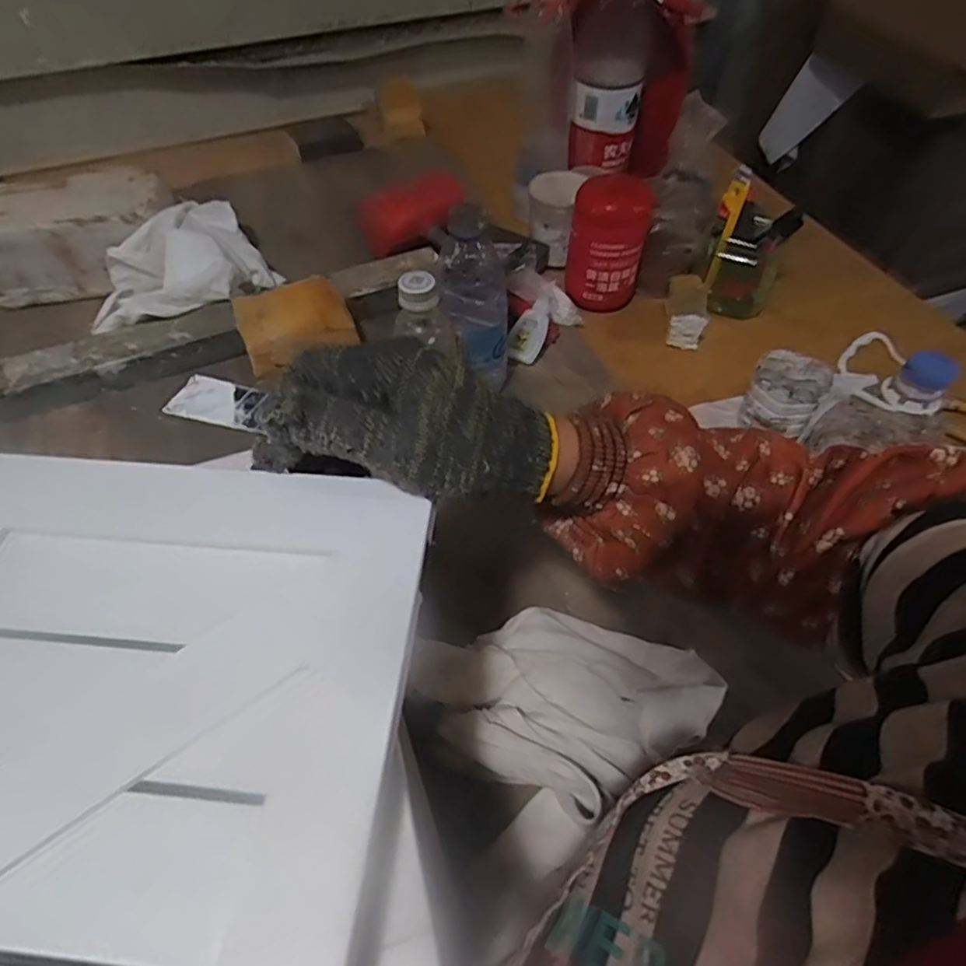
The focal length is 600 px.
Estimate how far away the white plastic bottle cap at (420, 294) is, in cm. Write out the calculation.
Endpoints: (417, 269), (417, 313)
True span: about 3.6 cm
Span in the image = 313 - 269 = 44 px
Distance = focal length * true span / span in the image = 600 * 3.6 / 44 = 49.1 cm
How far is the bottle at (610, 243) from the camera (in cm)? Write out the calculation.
Endpoints: (620, 172), (594, 312)
True span: about 16.5 cm
Span in the image = sqrt((620 - 594)^2 + (312 - 172)^2) = 142 px
Distance = focal length * true span / span in the image = 600 * 16.5 / 142 = 69.7 cm
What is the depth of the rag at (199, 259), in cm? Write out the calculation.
Endpoints: (91, 333), (282, 277)
True span: about 23.0 cm
Span in the image = sqrt((282 - 91)^2 + (333 - 277)^2) = 199 px
Distance = focal length * true span / span in the image = 600 * 23.0 / 199 = 69.3 cm
